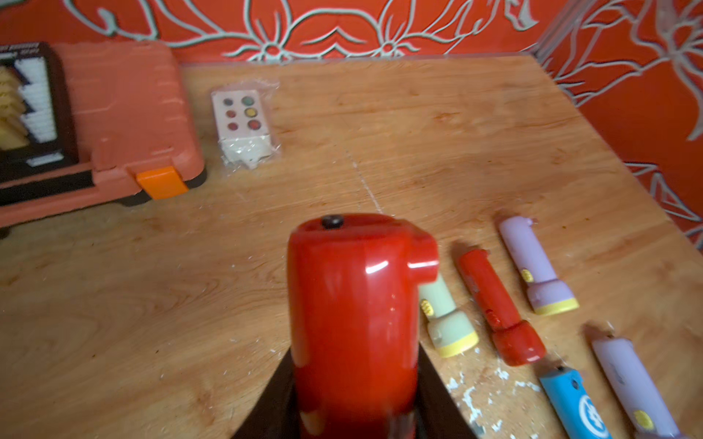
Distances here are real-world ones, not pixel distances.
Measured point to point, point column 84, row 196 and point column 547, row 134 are 71.1 centimetres apart.
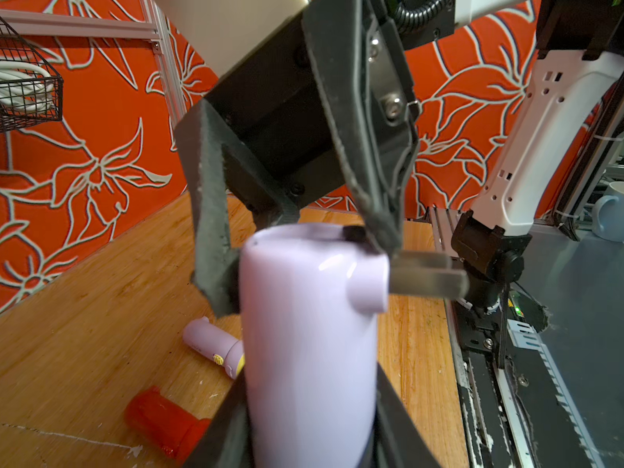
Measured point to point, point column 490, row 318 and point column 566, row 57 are 32.8 centimetres apart.
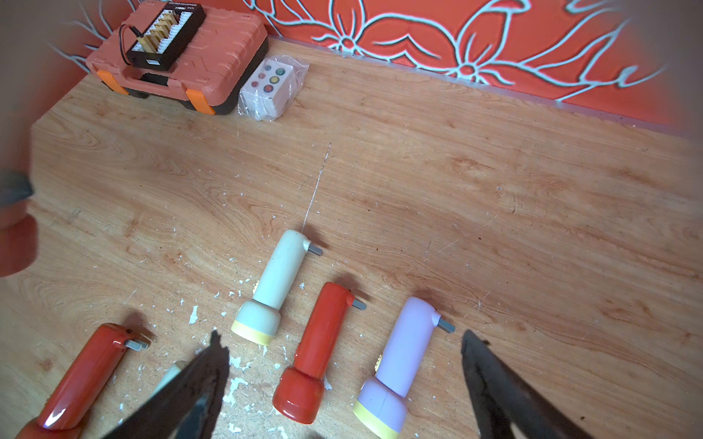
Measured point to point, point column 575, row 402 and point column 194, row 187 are 53.2 centimetres apart.
